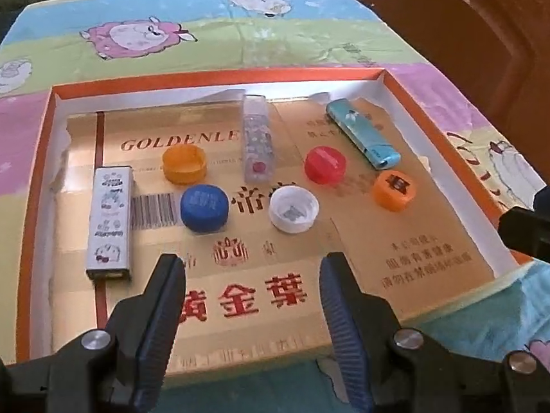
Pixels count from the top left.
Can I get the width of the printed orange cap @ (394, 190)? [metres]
Maybe 0.030 m.
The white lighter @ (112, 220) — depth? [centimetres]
About 21.7 cm from the camera.
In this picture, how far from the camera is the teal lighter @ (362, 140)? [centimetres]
The camera is 30.3 cm from the teal lighter @ (362, 140).
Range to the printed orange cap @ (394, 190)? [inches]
Roughly 10.3 in from the viewpoint.
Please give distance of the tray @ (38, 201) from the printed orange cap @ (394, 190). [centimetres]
I get 23.3 cm.
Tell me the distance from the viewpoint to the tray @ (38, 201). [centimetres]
About 21.2 cm from the camera.
